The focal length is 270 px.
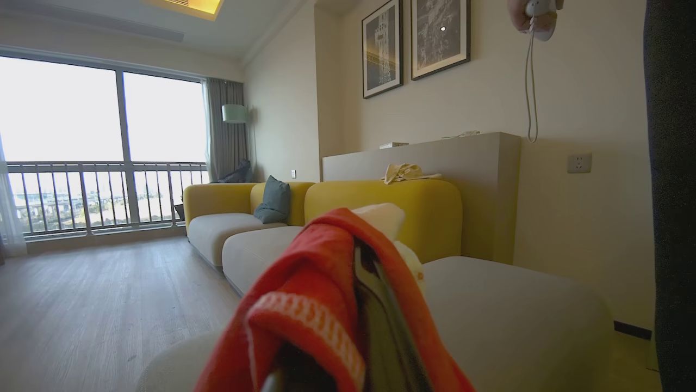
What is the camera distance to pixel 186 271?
6.516 ft

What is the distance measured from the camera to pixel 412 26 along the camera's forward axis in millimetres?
1809

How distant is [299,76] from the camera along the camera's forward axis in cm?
249.1

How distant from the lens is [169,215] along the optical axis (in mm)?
3300

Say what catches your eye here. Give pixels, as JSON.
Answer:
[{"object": "ribbed red-and-white band", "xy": [304, 321]}]

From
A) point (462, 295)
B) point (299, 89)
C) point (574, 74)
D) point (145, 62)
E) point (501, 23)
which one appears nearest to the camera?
point (462, 295)

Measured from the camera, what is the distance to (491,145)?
3.918 feet

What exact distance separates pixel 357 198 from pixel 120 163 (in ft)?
9.940

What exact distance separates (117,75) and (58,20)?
650mm

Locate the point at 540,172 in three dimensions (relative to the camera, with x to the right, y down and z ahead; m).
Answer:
(0.929, -0.117, 1.283)

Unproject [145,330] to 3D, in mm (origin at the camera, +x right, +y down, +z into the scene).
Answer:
(-947, 626, 1230)

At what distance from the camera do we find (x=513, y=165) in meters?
1.276

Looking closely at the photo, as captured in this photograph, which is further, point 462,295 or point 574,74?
point 574,74

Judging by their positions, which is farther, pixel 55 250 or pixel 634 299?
pixel 55 250

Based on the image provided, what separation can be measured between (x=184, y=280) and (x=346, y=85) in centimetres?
200.2

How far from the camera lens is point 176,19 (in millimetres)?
2572

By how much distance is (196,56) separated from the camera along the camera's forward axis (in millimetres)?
3196

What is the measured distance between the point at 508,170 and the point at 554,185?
228 mm
